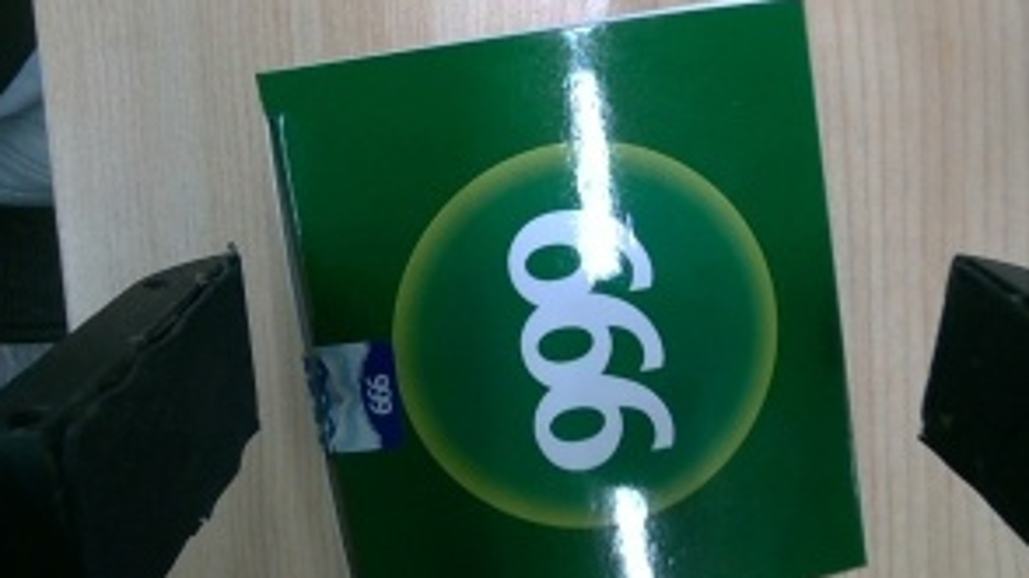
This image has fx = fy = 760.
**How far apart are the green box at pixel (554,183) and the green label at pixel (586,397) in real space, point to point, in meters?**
~0.031 meters

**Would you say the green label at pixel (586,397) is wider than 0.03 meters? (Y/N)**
Y

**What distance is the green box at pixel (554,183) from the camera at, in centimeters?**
~10.7 centimeters

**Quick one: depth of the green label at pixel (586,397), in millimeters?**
~110 millimeters

